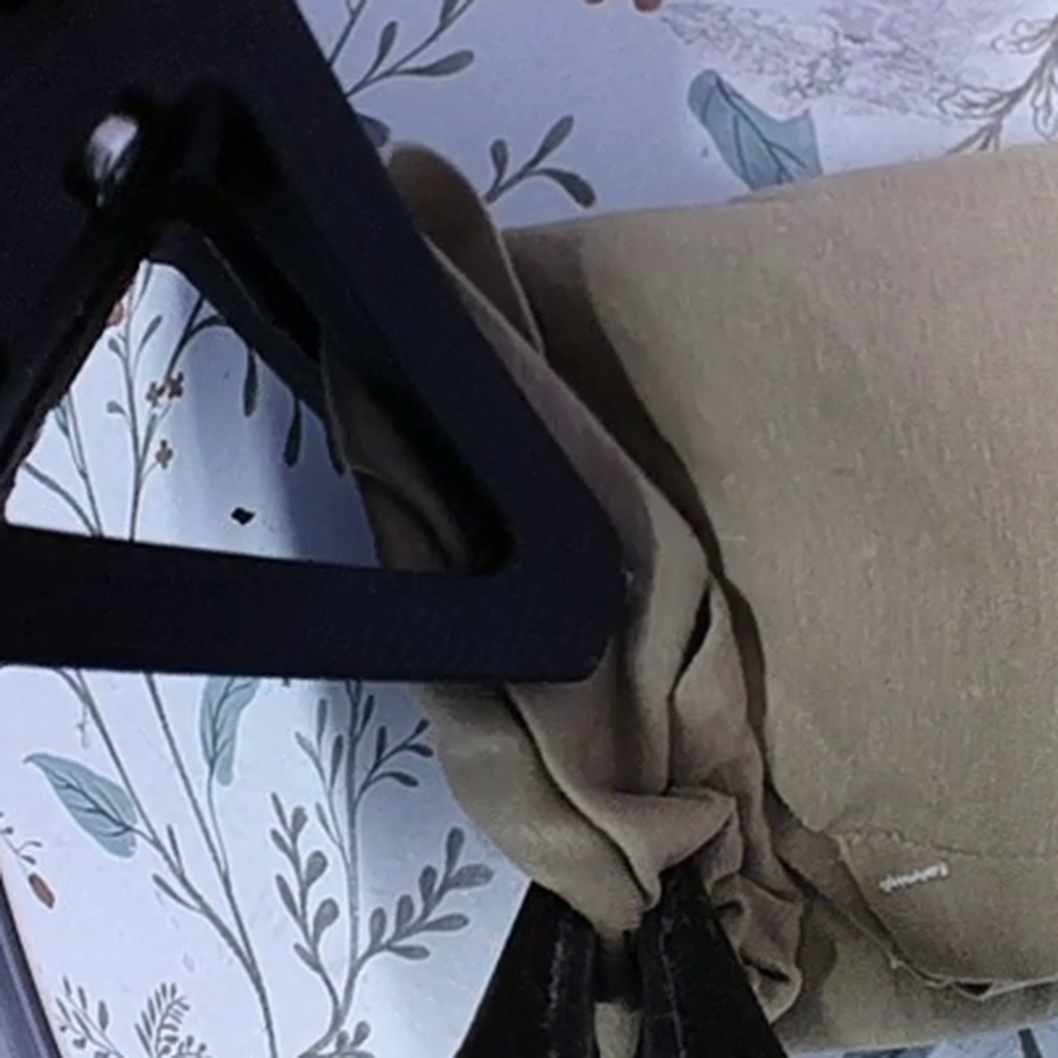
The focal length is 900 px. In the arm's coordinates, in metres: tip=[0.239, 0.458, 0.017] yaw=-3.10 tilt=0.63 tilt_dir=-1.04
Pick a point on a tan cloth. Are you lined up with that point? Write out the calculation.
Tan cloth: at (1014, 469)
Going straight down, the gripper lands at: (618, 894)
Error right in the image ~ 0.043 m
Error up in the image ~ 0.046 m
Image right, in the arm's axes = (cos(yaw), sin(yaw)) = (cos(-3.10), sin(-3.10)) = (-0.999, -0.042)
Image up, in the arm's axes = (-sin(yaw), cos(yaw)) = (0.042, -0.999)
Move = error right * image right + error up * image up = 0.043 * (-0.999, -0.042) + 0.046 * (0.042, -0.999) = (-0.041, -0.048) m
Goal = tip + move = (0.239, 0.458) + (-0.041, -0.048) = (0.198, 0.410) m
Length of the move = sqrt((-0.041)**2 + (-0.048)**2) = 0.063 m
Lined up (within 0.02 m)? 0.063 >= 0.02, so no
